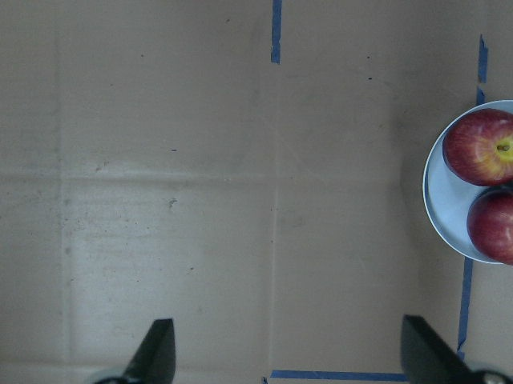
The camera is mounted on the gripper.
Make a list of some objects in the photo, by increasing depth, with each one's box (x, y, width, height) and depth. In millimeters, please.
red apple: [442, 108, 71, 78], 358 mm
red apple: [467, 188, 46, 77], 385 mm
blue tape strip: [478, 35, 10, 48], 418 mm
blue tape strip: [271, 0, 11, 64], 419 mm
blue tape strip: [476, 86, 10, 20], 422 mm
white bowl: [423, 100, 90, 164], 425 mm
blue tape strip: [457, 258, 16, 102], 439 mm

